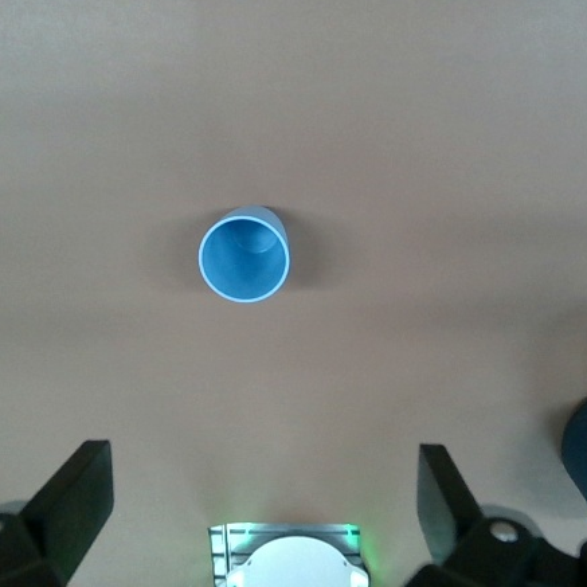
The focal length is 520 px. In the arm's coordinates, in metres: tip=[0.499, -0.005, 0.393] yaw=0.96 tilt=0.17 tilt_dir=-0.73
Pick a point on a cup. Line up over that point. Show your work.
Cup: at (245, 258)
Going straight down, the gripper lands at: (297, 215)
Gap right in the image ~ -0.056 m
Gap up in the image ~ -0.043 m
Image right, in the arm's axes = (cos(yaw), sin(yaw)) = (cos(0.96), sin(0.96)) = (0.574, 0.819)
Image up, in the arm's axes = (-sin(yaw), cos(yaw)) = (-0.819, 0.574)
Move = gap right * image right + gap up * image up = -0.056 * (0.574, 0.819) + (-0.043) * (-0.819, 0.574) = (0.003, -0.071) m
New position = tip + move = (0.499, -0.005) + (0.003, -0.071) = (0.502, -0.076) m
Distance to move = sqrt(0.003**2 + (-0.071)**2) = 0.071 m
Lined up before moving (within 0.02 m)? 0.071 >= 0.02, so no
